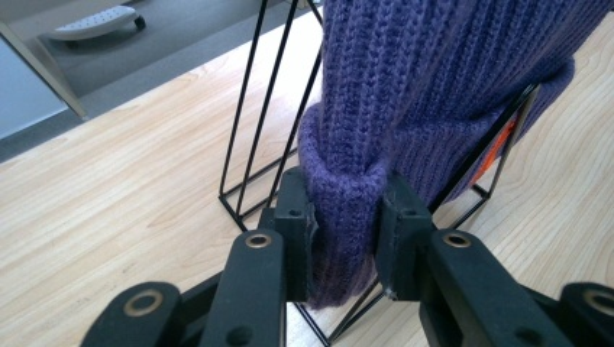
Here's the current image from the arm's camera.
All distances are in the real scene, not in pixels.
- pixel (453, 54) ↔ pixel (238, 203) distance: 9 inches
- pixel (514, 178) observed depth: 11 inches
- pixel (453, 54) depth: 3 inches
- measured distance pixel (68, 133) to pixel (96, 213): 5 inches
- pixel (220, 148) to pixel (346, 333) dist: 9 inches
- pixel (220, 148) depth value: 13 inches
- closest to lens, pixel (96, 213) or pixel (68, 133): pixel (96, 213)
- distance camera to pixel (238, 203): 11 inches
